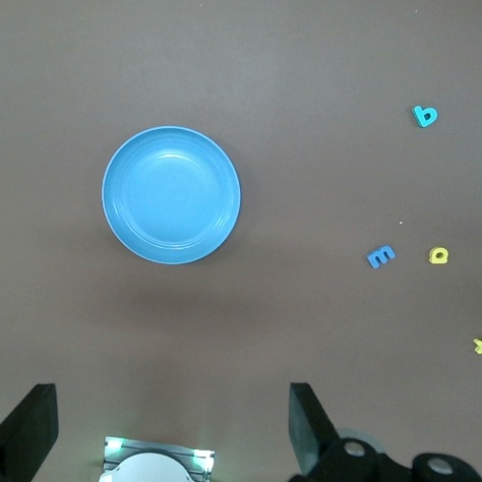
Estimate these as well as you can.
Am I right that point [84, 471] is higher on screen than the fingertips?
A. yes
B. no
B
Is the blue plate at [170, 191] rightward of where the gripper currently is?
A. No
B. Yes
A
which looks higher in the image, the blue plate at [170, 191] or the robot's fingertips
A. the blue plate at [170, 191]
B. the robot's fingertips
A
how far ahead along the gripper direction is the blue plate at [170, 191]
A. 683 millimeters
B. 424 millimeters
B
